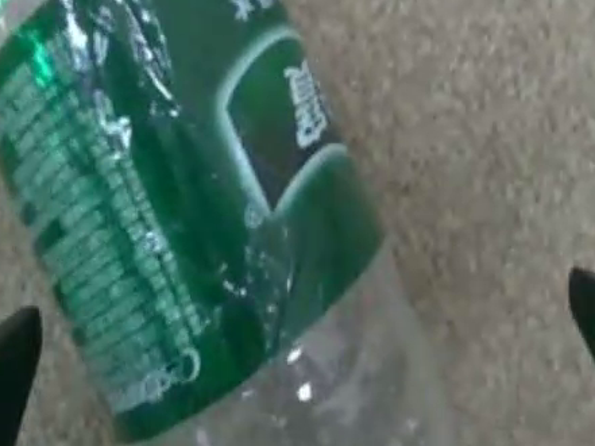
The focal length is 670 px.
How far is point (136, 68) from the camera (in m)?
0.111
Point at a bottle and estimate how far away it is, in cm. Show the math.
Location: (140, 83)
Opposite edges: (61, 306), (359, 182)
Apparent size = √((359 − 61)² + (306 − 182)²) = 323 px
Physical size ≈ 5.8 cm
Distance from the camera = focal length × physical size / apparent size = 670 × 5.8 / 323 = 12.0 cm
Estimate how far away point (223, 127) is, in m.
0.113
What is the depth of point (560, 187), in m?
0.159
